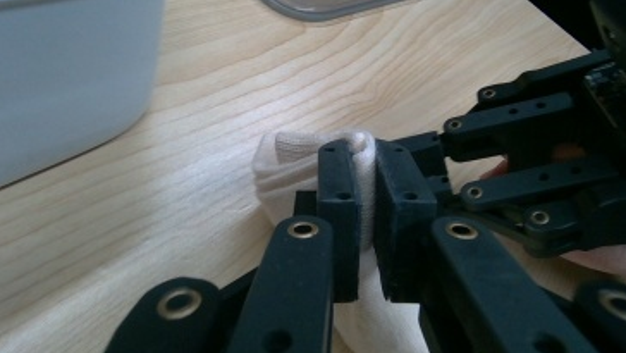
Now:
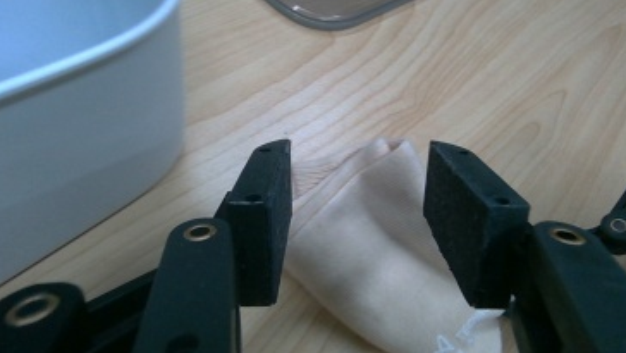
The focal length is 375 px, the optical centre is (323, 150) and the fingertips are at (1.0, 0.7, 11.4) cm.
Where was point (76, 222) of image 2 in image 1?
[33, 158]
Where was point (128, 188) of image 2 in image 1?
[91, 133]
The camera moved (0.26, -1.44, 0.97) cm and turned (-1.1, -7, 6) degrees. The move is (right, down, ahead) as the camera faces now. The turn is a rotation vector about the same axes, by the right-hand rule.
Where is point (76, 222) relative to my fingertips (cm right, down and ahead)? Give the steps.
In image 1: (33, 158)
Lens distortion: small
Corrected for the turn = (33, 158) rotated by (1.1, 7, -6) degrees = (102, 176)
Disparity in y = 176 - 222 = -46 px
Pixels from centre = 176 - 150 = 26 px
Depth = (focal length * move down - pixels from centre * move ahead) / disparity = (375 * (-1.44) - 26 * 0.97) / (-46) = (-540 - 25.22) / (-46) = -565.22 / (-46) = 12.3 cm
Right of the camera = (x - centre x) * depth / focal length = (76 - 323) * 12.3 / 375 = -8.1 cm
Down from the camera = (y - centre y) * depth / focal length = (222 - 150) * 12.3 / 375 = 2.4 cm
From the fingertips = (right, down, depth) - fingertips = (-8.1, 2.4, 12.3) - (1.0, 0.7, 11.4) = (-9.1, 1.7, 0.9) cm
If I closed now, would that point be between the fingertips? no
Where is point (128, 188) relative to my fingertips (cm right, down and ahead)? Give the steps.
In image 1: (91, 133)
Lens distortion: small
Corrected for the turn = (91, 133) rotated by (1.1, 7, -6) degrees = (149, 148)
Disparity in y = 148 - 188 = -40 px
Pixels from centre = 148 - 150 = -2 px
Depth = (focal length * move down - pixels from centre * move ahead) / disparity = (375 * (-1.44) - (-2) * 0.97) / (-40) = (-540 - (-1.94)) / (-40) = -538.06 / (-40) = 13.5 cm
Right of the camera = (x - centre x) * depth / focal length = (128 - 323) * 13.5 / 375 = -7.0 cm
Down from the camera = (y - centre y) * depth / focal length = (188 - 150) * 13.5 / 375 = 1.4 cm
From the fingertips = (right, down, depth) - fingertips = (-7.0, 1.4, 13.5) - (1.0, 0.7, 11.4) = (-8.0, 0.7, 2.1) cm
If I closed now, would that point be between the fingertips? no
